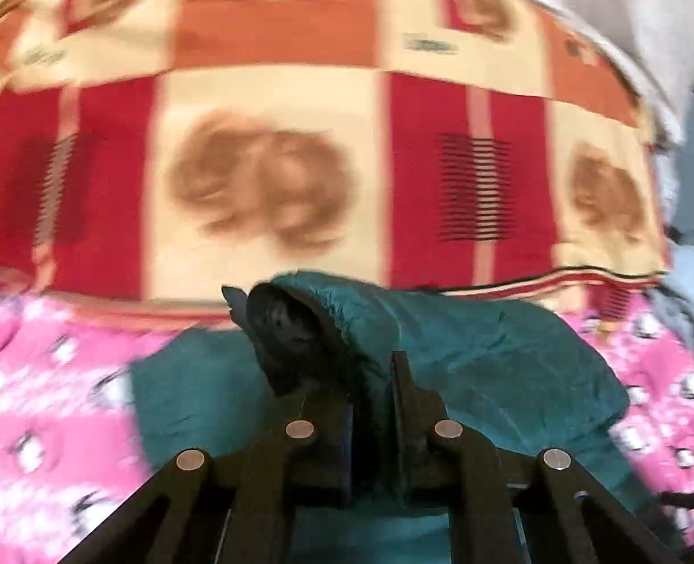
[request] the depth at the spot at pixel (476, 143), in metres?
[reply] 0.416
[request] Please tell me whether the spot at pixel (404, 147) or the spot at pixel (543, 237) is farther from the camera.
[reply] spot at pixel (543, 237)
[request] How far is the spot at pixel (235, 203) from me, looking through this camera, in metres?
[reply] 0.370
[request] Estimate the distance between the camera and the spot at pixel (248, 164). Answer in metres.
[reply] 0.367
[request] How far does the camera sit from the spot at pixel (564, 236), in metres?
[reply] 0.464
